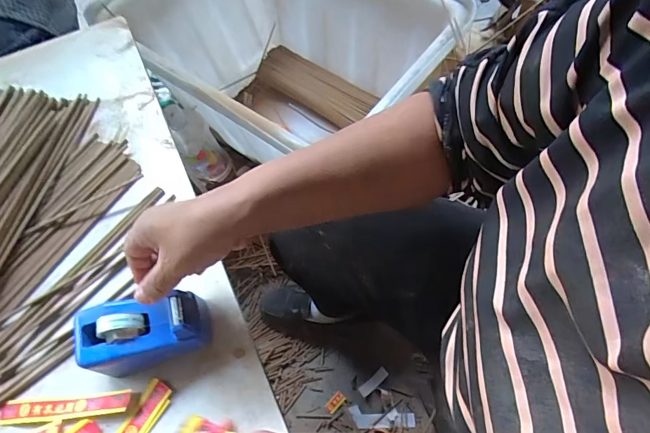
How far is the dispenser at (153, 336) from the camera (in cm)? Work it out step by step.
Endpoints: (74, 347), (211, 323)
Real size ~ 12.5 cm
Apparent size = sqrt((211 - 74)**2 + (347 - 323)**2) = 139 px
Focal length ~ 410 px
Depth = focal length * real size / apparent size = 410 * 12.5 / 139 = 36.9 cm
